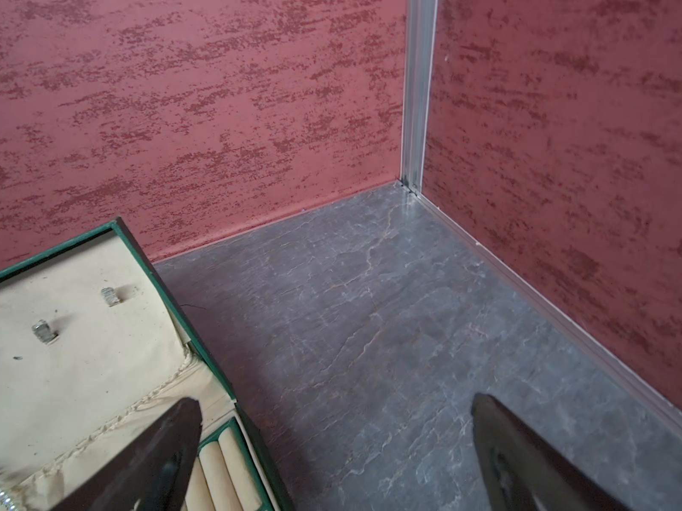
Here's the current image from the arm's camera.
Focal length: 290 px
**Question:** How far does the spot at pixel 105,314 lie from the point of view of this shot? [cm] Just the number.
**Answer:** 20.5

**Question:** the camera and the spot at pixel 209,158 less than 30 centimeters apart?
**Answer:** No

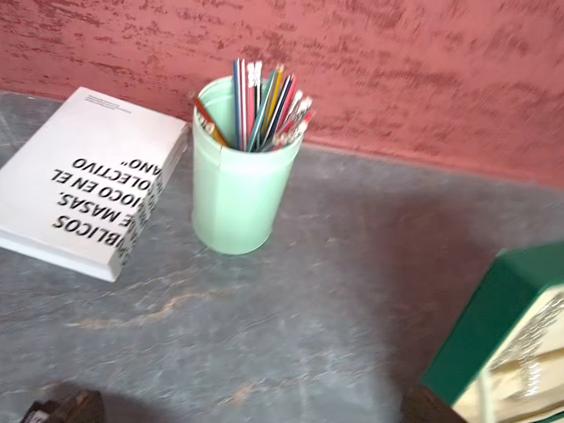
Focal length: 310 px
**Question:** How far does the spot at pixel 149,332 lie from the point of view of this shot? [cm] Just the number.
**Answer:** 30.5

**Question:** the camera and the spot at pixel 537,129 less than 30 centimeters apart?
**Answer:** No

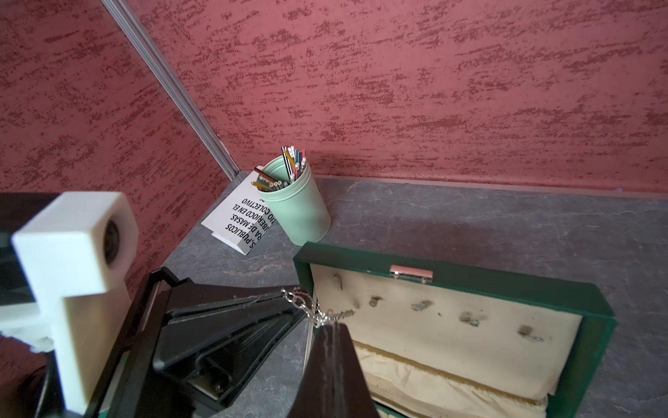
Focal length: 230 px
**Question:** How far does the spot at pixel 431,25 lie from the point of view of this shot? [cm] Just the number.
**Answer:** 35.2

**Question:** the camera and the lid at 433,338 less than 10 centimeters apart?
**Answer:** No

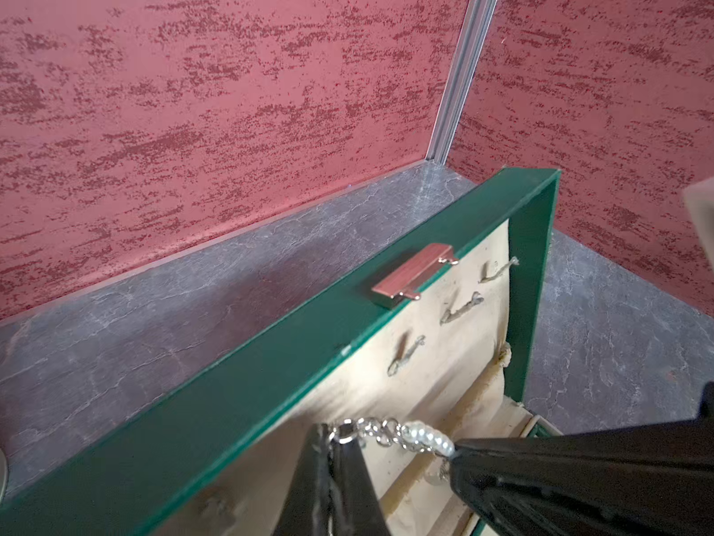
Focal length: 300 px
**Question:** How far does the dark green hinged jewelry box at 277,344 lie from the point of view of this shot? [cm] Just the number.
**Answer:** 8.3

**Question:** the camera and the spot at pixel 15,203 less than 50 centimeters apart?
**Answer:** Yes

